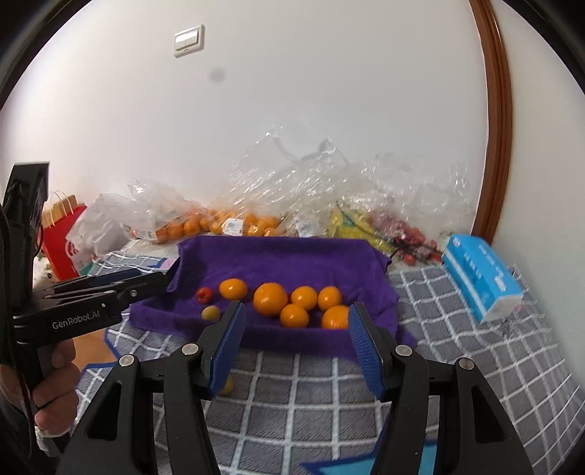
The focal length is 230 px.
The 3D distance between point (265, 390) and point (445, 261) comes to 35 centimeters.
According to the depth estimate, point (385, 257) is 36 centimeters from the camera.
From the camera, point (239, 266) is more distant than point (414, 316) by 11 centimeters.
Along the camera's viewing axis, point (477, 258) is 27 centimeters out.
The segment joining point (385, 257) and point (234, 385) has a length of 30 centimeters.
